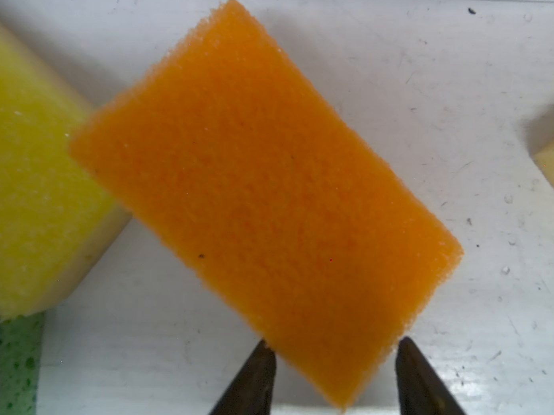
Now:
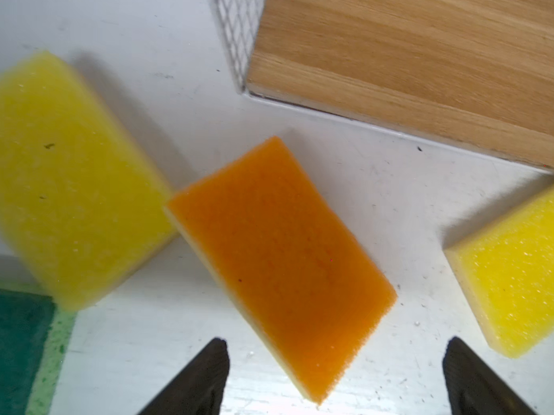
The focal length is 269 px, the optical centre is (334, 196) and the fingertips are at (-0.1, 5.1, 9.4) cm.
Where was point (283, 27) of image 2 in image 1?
out of view
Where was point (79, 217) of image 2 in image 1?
out of view
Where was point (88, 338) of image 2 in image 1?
[62, 346]
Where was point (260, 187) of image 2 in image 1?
[214, 99]
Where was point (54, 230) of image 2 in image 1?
out of view
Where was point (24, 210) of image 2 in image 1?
out of view
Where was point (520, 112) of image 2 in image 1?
out of view
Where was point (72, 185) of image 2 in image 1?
out of view
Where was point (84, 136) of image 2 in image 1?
out of view
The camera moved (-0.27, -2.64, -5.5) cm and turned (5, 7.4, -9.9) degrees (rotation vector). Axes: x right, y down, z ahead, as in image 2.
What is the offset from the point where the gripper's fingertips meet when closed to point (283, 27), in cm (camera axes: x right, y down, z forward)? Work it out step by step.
Same point in image 1: out of view, so can't triangulate
Depth: about 17.5 cm
Right of the camera: about -3.3 cm
Down from the camera: about -10.3 cm
Offset = (right, down, depth) - fingertips = (-3.3, -10.3, 17.5) - (-0.1, 5.1, 9.4) = (-3.2, -15.4, 8.1) cm
Would closing now pinch that exact spot? no
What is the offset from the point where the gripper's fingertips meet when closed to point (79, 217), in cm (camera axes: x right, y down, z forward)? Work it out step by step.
Same point in image 1: out of view, so can't triangulate
Depth: about 13.5 cm
Right of the camera = (x - centre x) * depth / focal length = (79 - 334) * 13.5 / 269 = -12.8 cm
Down from the camera = (y - centre y) * depth / focal length = (217 - 196) * 13.5 / 269 = 1.1 cm
Offset = (right, down, depth) - fingertips = (-12.8, 1.1, 13.5) - (-0.1, 5.1, 9.4) = (-12.7, -4.0, 4.1) cm
Would closing now pinch that exact spot? no
